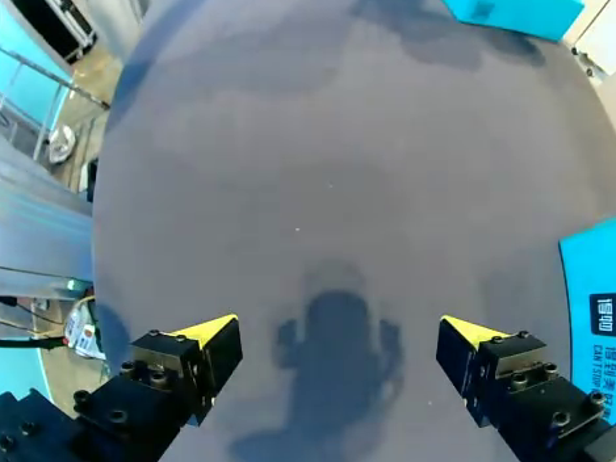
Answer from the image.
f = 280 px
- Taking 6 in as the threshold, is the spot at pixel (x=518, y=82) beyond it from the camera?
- yep
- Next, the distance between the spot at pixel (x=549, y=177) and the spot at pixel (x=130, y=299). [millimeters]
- Just about 590 mm.
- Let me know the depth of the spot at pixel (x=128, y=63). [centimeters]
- Looks like 38.8 cm.
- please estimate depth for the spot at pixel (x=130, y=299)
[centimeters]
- Maybe 29.9 cm.
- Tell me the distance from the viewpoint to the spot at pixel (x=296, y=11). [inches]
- That's 14.3 in.
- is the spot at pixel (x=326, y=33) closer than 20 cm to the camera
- nope
